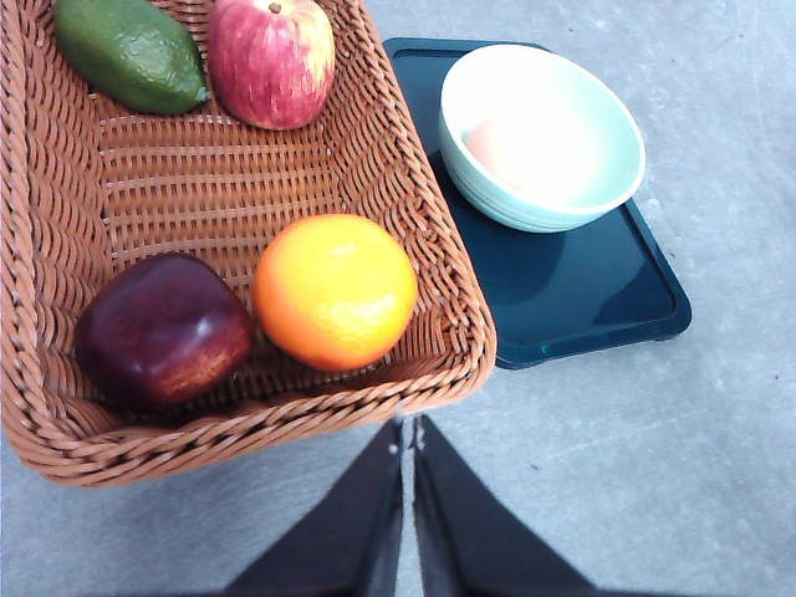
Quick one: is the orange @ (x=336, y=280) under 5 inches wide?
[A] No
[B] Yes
[B]
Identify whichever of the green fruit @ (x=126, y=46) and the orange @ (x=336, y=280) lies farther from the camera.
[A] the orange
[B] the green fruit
[B]
